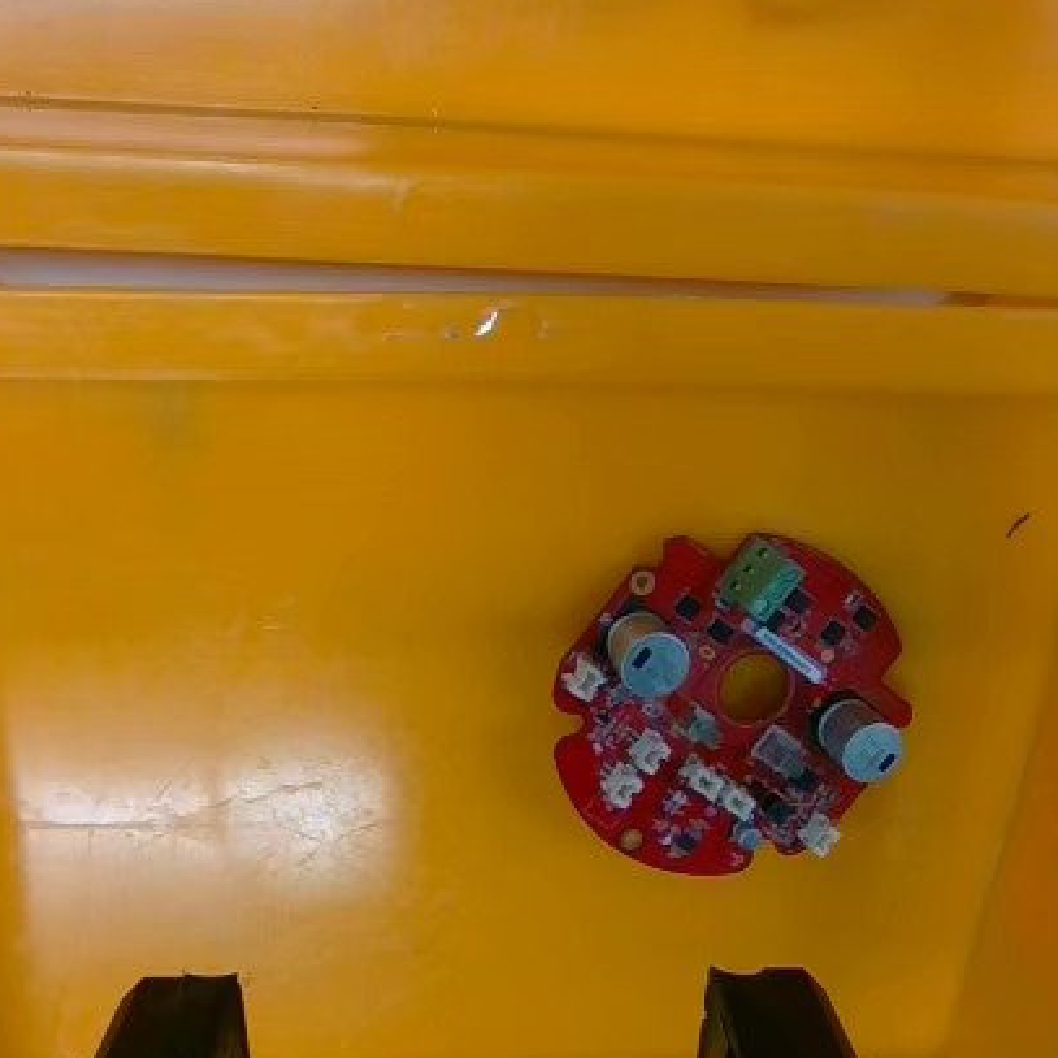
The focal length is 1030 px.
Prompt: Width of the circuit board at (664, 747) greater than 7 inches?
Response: no

